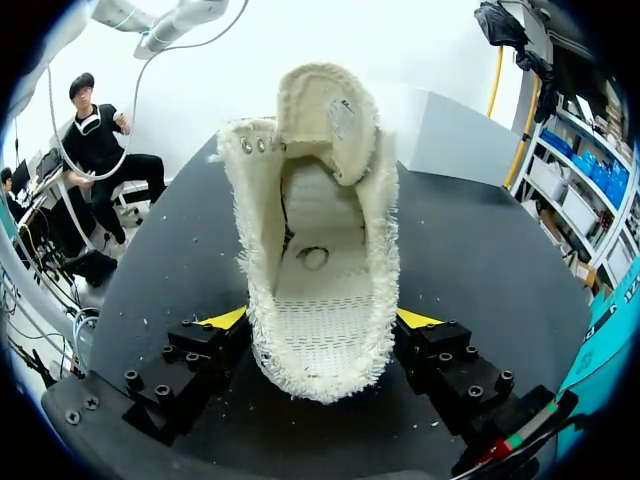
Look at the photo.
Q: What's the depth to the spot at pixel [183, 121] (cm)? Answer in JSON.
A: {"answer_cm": 118.4}
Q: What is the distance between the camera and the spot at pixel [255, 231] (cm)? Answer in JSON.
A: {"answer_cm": 10.0}
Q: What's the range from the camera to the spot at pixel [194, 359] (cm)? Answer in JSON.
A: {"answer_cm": 5.3}
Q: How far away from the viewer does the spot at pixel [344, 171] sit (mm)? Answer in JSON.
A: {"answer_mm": 148}
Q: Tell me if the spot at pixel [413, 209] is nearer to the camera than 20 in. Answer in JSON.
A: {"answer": true}
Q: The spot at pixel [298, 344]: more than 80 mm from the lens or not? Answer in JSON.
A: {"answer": true}
